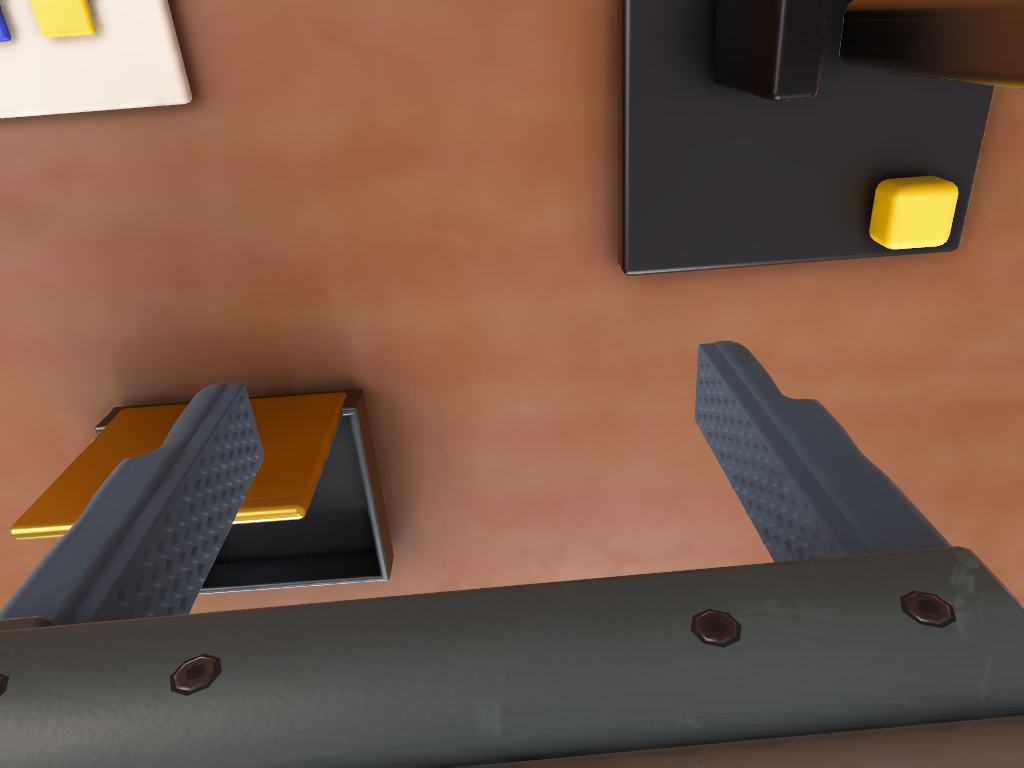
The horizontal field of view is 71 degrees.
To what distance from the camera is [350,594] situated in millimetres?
444

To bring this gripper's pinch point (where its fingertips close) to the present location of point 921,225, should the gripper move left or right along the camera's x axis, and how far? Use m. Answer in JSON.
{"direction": "right", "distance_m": 0.183}

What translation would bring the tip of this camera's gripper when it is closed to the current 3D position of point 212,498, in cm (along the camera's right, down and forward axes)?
(-4.9, 1.8, -2.8)

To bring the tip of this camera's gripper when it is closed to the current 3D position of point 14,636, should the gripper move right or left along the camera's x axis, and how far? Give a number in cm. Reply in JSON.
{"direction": "left", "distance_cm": 4.4}

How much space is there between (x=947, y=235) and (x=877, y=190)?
0.035m

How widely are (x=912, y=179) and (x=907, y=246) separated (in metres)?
0.029

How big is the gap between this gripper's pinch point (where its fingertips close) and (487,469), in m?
0.245

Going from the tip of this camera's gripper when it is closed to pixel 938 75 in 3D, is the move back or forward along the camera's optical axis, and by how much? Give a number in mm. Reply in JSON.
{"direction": "forward", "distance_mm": 36}

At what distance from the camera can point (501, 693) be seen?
0.211 feet

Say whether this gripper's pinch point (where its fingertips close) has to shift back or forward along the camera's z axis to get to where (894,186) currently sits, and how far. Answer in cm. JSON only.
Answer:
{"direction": "forward", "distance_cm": 14.0}

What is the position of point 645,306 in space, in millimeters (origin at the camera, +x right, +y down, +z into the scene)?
(68, -39, 362)

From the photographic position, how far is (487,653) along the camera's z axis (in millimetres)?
68

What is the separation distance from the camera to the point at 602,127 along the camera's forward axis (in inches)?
12.69

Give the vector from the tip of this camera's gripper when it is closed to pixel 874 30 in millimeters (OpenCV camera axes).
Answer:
(124, -117, 64)

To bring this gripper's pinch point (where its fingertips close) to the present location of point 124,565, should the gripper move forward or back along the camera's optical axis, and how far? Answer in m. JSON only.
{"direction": "back", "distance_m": 0.059}

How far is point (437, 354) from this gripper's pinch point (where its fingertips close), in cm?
21.1

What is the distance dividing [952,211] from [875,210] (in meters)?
0.029

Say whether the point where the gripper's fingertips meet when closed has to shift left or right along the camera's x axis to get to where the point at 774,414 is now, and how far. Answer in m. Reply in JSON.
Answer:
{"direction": "right", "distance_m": 0.055}

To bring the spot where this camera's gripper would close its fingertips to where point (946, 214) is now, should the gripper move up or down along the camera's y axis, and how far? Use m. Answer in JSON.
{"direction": "up", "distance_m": 0.076}

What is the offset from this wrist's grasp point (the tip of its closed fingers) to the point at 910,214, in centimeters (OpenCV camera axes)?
(17.7, -7.6, 13.8)
